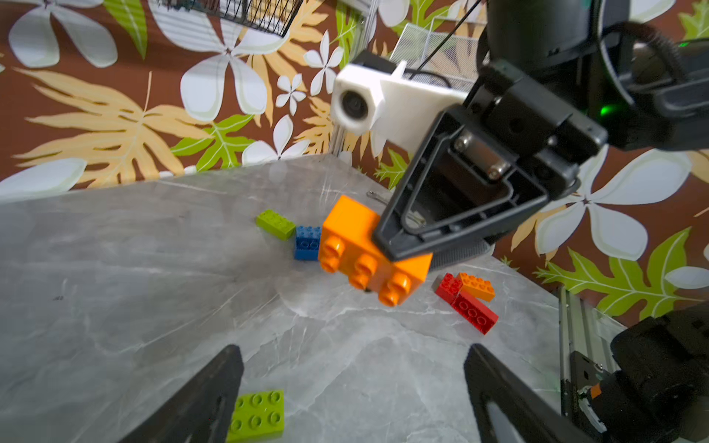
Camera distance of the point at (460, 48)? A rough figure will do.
Around 0.58 metres.
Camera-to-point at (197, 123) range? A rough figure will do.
About 0.51 metres from the camera.
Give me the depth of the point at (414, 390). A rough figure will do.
Around 0.30 metres.
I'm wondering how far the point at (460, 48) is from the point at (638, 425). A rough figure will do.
About 0.67 metres, straight-line.
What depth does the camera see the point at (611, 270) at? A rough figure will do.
Looks like 0.52 metres.
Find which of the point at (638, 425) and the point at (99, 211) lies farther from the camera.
The point at (99, 211) sits farther back.
